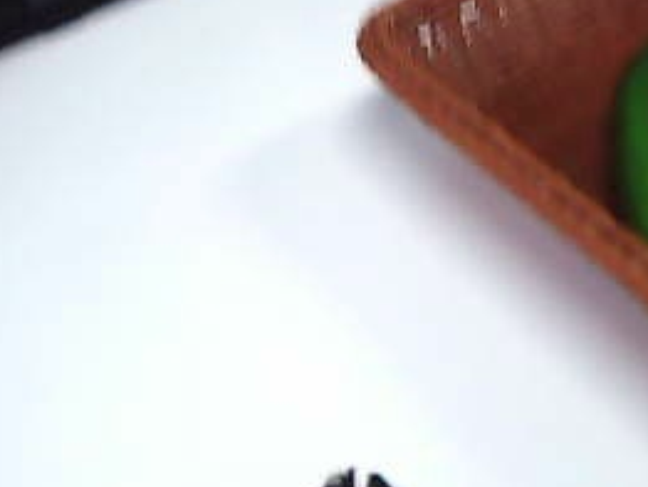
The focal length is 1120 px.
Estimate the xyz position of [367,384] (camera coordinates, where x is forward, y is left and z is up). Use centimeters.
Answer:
(41.0, -1.6, -5.2)

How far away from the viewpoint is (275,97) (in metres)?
0.53

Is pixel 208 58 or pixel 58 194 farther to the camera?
pixel 208 58

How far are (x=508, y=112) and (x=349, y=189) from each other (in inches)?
3.06

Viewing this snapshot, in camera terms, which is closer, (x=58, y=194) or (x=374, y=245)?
(x=374, y=245)

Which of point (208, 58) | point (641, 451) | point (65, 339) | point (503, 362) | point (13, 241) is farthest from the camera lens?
point (208, 58)

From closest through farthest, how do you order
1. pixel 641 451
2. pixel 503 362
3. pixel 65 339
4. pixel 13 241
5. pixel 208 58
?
pixel 641 451 → pixel 503 362 → pixel 65 339 → pixel 13 241 → pixel 208 58

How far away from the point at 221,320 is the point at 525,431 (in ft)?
0.43

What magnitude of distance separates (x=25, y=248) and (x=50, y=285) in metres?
0.03

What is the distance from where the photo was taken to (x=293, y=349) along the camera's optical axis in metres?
0.43

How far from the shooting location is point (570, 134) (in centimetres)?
47.3

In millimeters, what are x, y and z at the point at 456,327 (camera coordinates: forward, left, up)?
(420, -50, -32)

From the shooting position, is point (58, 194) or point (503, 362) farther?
point (58, 194)

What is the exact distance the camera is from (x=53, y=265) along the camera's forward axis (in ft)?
1.58

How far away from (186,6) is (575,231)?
295mm

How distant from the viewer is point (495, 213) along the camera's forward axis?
0.46 m

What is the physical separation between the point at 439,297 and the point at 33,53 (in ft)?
0.91

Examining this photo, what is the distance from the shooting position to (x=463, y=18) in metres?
0.48

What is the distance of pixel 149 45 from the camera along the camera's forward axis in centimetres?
57.7

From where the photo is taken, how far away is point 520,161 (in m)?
0.40

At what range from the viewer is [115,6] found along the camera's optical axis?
60.7 centimetres

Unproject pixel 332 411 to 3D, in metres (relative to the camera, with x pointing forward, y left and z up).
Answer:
(0.405, -0.003, -0.061)

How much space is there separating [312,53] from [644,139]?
0.598 feet
